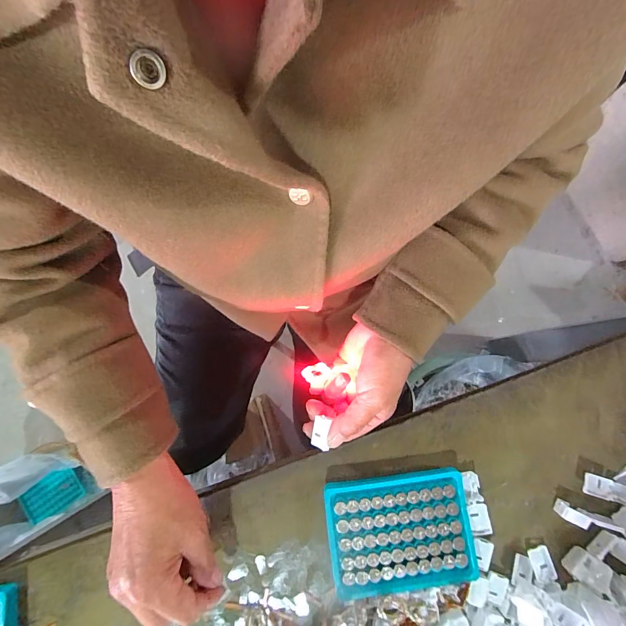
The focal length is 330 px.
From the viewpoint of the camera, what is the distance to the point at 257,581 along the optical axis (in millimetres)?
309

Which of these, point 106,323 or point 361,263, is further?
point 106,323

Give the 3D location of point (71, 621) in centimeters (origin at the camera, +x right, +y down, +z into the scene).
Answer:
(-22.2, 28.3, 30.2)

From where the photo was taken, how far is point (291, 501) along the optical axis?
0.322 metres

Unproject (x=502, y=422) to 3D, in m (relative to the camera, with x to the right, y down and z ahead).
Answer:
(0.193, 0.112, 0.336)

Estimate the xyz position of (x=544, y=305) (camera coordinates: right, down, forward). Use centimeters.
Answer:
(78.1, -2.5, 110.9)

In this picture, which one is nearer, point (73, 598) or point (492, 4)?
point (492, 4)

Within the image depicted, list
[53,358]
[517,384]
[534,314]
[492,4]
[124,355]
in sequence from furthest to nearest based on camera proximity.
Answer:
[534,314], [517,384], [124,355], [53,358], [492,4]

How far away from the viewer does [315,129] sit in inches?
7.01

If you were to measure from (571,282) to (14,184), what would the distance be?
136.8cm

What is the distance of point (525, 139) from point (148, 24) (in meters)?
0.171

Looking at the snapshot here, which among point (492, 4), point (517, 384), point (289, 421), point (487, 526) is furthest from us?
point (289, 421)

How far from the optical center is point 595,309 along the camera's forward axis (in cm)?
101.0

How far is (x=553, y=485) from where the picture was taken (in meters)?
0.325

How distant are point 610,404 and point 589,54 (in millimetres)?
343

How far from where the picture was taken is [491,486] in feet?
1.072

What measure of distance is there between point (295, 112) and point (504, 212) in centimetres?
19.8

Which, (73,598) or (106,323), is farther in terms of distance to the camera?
(73,598)

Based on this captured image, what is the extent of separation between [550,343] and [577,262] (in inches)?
21.22

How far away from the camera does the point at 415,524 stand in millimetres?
303

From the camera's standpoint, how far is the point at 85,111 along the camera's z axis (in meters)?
0.150

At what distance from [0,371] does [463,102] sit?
136.2 cm

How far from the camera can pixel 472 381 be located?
873 mm
